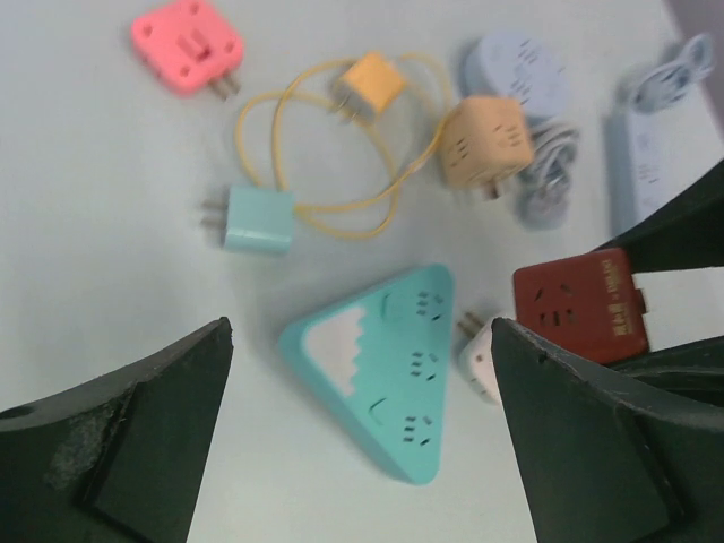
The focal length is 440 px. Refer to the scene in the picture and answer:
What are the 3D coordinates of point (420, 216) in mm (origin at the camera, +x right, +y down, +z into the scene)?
(45, -48, 366)

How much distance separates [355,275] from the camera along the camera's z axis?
33.1 cm

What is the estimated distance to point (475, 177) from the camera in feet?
1.184

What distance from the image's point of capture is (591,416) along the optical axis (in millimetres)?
82

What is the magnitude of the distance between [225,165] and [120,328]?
0.129 m

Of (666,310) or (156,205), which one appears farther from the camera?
(666,310)

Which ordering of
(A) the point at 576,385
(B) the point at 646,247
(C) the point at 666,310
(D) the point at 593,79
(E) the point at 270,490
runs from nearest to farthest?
(A) the point at 576,385
(B) the point at 646,247
(E) the point at 270,490
(C) the point at 666,310
(D) the point at 593,79

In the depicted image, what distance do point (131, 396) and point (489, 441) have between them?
12.27 inches

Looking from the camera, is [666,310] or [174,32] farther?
[666,310]

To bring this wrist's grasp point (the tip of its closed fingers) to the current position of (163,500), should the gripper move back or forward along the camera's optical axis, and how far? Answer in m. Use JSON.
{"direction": "back", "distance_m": 0.050}

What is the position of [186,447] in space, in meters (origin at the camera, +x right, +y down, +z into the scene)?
(-0.046, 0.044, 0.111)

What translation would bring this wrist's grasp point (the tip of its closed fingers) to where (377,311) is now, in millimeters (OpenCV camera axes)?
(9, 6, 136)

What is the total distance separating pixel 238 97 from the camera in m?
0.327

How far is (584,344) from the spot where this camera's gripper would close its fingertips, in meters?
0.122

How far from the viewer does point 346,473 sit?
295mm

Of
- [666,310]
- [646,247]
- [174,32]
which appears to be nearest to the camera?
[646,247]

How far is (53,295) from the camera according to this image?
254 millimetres

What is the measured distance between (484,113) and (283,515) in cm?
31.8

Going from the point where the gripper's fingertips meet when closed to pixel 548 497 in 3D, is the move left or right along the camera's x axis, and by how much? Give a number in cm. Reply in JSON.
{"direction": "right", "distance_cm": 4.5}

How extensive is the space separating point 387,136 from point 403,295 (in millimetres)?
150

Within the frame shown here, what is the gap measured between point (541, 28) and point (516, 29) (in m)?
0.084

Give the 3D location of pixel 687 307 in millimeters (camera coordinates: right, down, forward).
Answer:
(349, 35, 475)

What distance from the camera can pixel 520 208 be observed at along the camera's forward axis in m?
0.411

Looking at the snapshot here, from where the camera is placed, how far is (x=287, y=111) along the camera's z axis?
13.41 inches

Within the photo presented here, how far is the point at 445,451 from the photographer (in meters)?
0.326

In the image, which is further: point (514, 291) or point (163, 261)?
point (163, 261)

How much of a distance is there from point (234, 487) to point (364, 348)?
0.115 meters
